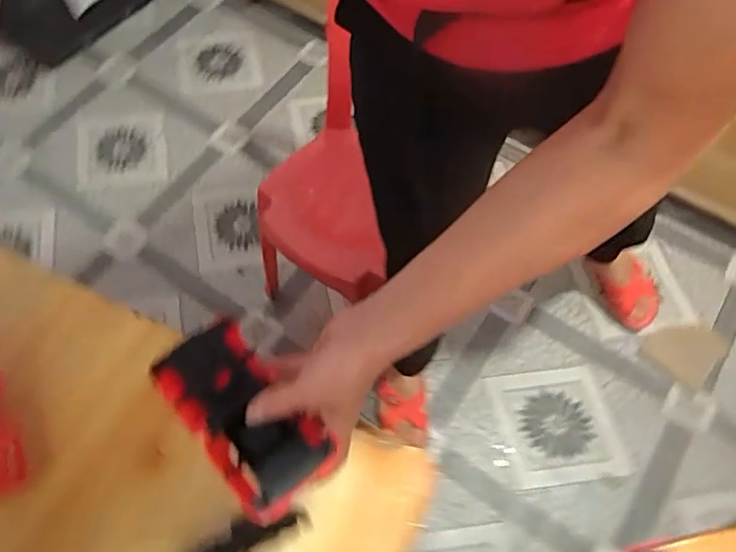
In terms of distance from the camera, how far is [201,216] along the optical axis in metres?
1.337

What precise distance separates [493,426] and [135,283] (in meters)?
0.803

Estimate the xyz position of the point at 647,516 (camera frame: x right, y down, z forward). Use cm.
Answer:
(49.9, 43.0, 102.2)

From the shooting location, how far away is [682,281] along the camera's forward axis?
1.264 metres

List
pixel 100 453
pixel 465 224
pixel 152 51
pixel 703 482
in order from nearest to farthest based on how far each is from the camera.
pixel 465 224 < pixel 100 453 < pixel 703 482 < pixel 152 51

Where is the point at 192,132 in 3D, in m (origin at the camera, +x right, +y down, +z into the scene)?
(-0.447, -0.365, 1.456)

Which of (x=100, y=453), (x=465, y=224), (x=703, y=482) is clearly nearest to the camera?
(x=465, y=224)

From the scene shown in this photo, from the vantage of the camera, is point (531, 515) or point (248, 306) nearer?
point (531, 515)

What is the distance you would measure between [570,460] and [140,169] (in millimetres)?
1176

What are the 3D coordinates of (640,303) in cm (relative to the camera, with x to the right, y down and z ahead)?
(54.9, 5.4, 115.1)

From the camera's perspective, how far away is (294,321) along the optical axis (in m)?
1.228

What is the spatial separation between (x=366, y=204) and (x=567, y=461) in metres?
0.618

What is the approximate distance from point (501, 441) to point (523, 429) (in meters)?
0.051

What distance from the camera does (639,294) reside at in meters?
1.167

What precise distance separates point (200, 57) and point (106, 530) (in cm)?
135.0

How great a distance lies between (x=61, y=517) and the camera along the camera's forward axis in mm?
542

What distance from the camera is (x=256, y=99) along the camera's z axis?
151.0cm

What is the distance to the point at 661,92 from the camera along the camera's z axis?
9.72 inches

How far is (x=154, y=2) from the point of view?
1614 mm

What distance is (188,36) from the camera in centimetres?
159.4

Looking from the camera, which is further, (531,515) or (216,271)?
(216,271)

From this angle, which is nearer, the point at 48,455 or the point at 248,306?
the point at 48,455
